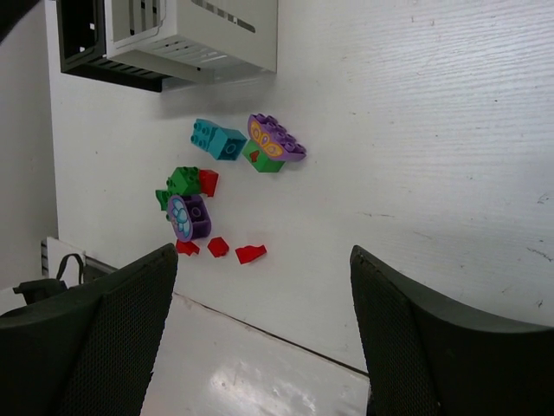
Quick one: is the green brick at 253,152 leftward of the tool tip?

yes

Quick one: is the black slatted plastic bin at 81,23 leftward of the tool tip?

yes

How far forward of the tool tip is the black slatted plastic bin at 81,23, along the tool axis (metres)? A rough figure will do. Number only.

0.33

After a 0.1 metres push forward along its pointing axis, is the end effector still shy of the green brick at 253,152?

yes

